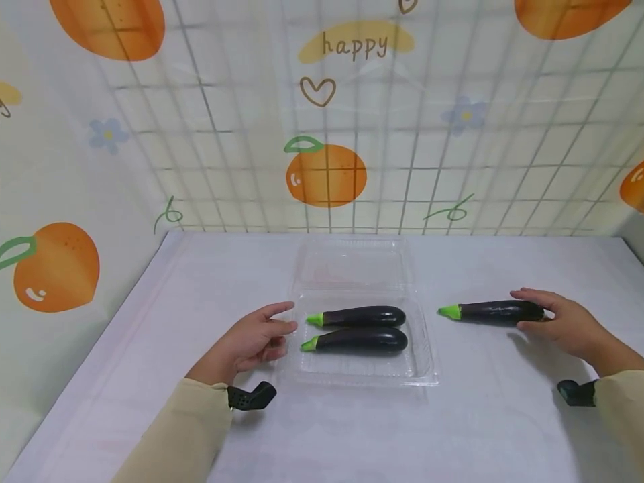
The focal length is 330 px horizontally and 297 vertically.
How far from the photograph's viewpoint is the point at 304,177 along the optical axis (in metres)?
0.650

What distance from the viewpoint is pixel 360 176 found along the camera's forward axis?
64.2 centimetres

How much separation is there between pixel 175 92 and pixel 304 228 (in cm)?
38.1

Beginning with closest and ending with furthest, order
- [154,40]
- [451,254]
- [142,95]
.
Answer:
[154,40] → [142,95] → [451,254]

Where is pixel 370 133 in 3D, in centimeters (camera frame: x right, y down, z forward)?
(8.4, -20.5, 56.9)

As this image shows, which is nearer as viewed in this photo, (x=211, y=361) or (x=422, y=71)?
(x=211, y=361)

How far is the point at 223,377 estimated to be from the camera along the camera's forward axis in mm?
428

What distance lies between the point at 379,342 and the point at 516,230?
1.396 feet

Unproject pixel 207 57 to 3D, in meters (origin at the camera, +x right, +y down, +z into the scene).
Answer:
(-0.173, -0.308, 0.501)

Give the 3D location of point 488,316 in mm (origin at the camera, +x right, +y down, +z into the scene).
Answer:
(278, 137, 554)

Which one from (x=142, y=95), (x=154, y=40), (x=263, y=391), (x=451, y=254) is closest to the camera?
(x=263, y=391)

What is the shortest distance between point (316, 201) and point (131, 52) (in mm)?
410

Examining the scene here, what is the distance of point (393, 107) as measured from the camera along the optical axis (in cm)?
53.4

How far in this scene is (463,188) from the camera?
643 millimetres

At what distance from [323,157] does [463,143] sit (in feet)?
0.792

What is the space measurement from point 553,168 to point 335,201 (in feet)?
1.311

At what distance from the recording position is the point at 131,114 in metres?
0.587

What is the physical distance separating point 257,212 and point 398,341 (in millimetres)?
421

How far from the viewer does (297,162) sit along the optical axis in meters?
0.625

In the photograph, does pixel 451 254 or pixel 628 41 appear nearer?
pixel 628 41

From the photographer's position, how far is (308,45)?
1.542ft

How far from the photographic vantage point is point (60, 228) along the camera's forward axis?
507 mm

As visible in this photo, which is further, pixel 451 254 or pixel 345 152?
pixel 451 254
